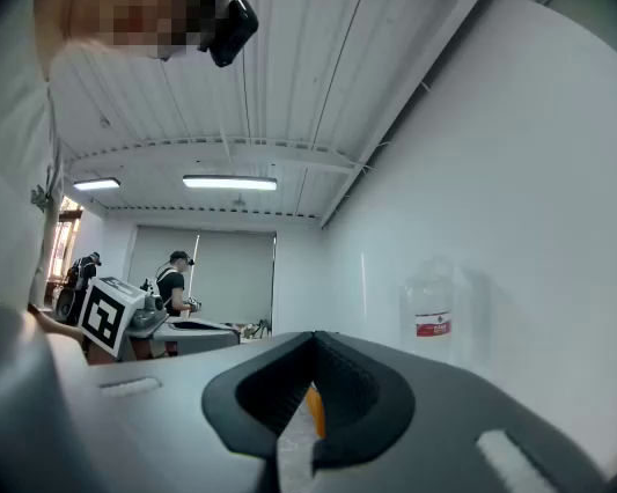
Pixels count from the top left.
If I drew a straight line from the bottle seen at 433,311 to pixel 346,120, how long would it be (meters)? Straight line: 1.83 meters.
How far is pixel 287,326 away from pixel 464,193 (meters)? About 3.35 meters, straight-line.
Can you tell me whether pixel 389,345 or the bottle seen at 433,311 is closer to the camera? The bottle seen at 433,311 is nearer the lens.
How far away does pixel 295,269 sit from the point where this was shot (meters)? Looks like 3.59 meters.
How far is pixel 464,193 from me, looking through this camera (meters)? Around 0.80 meters.
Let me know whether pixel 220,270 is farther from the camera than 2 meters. yes
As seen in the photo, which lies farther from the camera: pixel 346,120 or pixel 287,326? That would be pixel 287,326.
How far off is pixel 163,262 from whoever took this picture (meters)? Approximately 3.39 meters.
